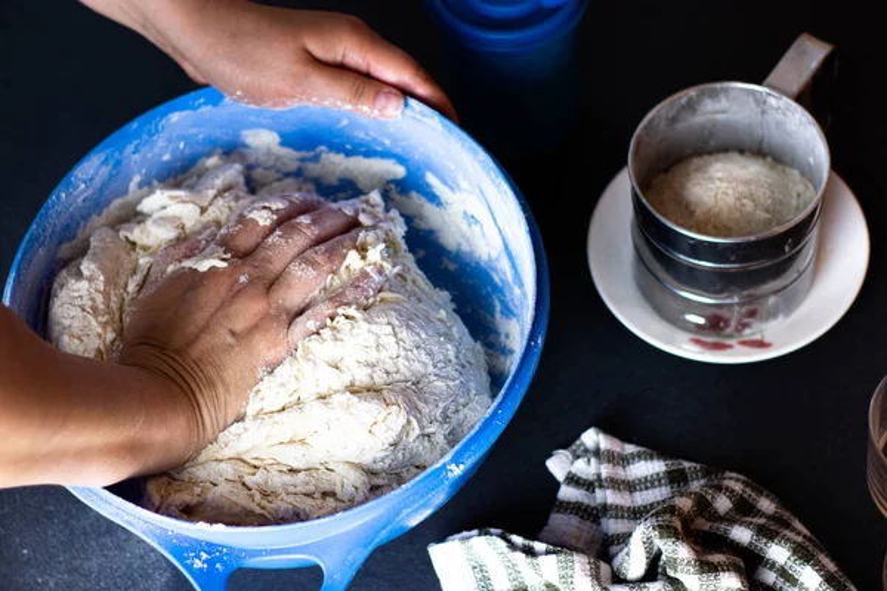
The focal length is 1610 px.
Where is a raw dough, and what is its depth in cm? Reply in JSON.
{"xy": [315, 392], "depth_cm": 80.3}
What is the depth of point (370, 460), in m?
0.80
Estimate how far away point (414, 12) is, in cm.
103.5
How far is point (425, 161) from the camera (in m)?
0.90
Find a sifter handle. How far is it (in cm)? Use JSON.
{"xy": [799, 65], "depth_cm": 88.5}
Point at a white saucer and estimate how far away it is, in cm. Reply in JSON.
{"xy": [775, 340], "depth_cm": 87.3}
